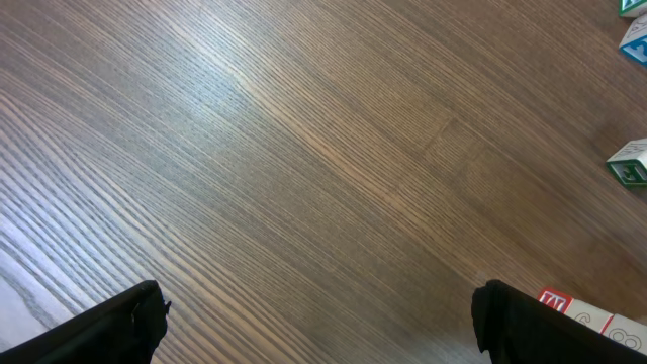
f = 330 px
how much further does the gripper need to advance to be level with the pale wooden cube at (628,162)
(in inches) A rough figure will do. -> Roughly 7 inches
what sideways move puts the gripper in line with the pale wooden cube at (628,162)? (in inches) A rough figure will do. -> Right 10 inches
